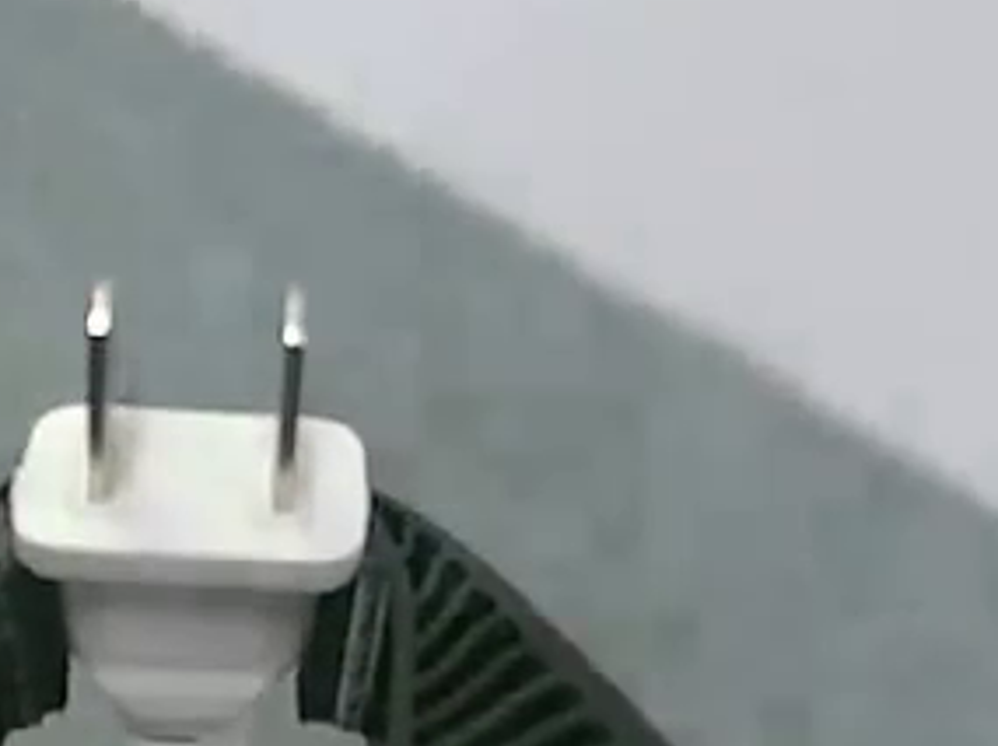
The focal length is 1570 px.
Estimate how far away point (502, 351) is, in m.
0.413
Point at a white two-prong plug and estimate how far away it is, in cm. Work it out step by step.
Position in the image: (194, 530)
Edges: (17, 480), (309, 615)
Size in the image = sqrt((309 - 17)^2 + (615 - 480)^2) = 322 px
Actual size: about 2.4 cm
Distance from the camera = focal length * actual size / size in the image = 1570 * 2.4 / 322 = 11.7 cm
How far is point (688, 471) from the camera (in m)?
0.411
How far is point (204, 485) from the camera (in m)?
0.116
